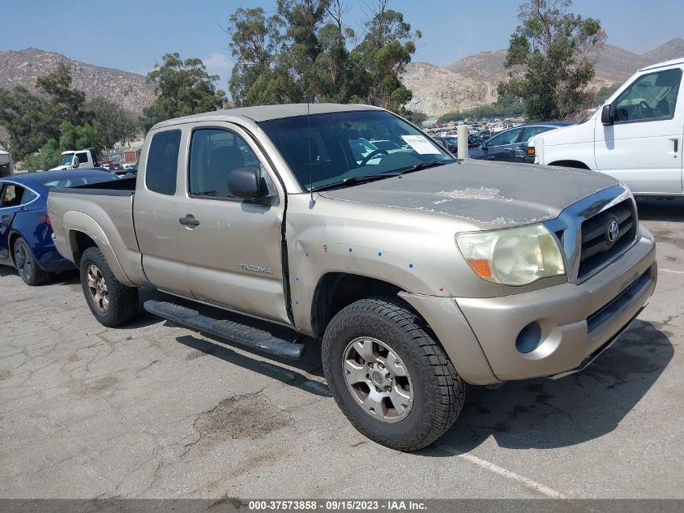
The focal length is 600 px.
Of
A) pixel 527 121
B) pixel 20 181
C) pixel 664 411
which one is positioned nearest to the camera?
pixel 664 411

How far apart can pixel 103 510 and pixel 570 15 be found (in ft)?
122

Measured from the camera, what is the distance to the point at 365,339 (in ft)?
10.7

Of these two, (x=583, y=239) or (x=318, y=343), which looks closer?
(x=583, y=239)

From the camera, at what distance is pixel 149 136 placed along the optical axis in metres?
5.06

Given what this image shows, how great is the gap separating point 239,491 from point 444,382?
121 centimetres

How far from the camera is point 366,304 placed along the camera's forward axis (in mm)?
3254

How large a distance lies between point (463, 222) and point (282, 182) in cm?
132

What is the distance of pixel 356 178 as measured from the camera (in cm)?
394

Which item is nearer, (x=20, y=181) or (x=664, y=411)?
(x=664, y=411)

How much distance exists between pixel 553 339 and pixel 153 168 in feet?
11.3

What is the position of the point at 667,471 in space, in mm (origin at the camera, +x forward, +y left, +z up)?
(2919, -1579, -1042)

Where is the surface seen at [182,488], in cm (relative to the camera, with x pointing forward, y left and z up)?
(323, 85, -124)

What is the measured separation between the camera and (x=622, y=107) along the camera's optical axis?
7.75m

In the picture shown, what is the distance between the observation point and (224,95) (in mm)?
53212

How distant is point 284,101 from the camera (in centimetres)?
3859

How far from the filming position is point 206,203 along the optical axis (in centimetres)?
429

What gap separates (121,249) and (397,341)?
316 cm

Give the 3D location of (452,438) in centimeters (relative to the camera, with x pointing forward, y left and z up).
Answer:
(345, -63, -104)

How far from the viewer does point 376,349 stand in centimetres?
328

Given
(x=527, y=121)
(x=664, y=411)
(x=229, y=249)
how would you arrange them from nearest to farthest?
1. (x=664, y=411)
2. (x=229, y=249)
3. (x=527, y=121)

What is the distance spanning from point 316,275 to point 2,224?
6960mm

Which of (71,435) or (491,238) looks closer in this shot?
(491,238)
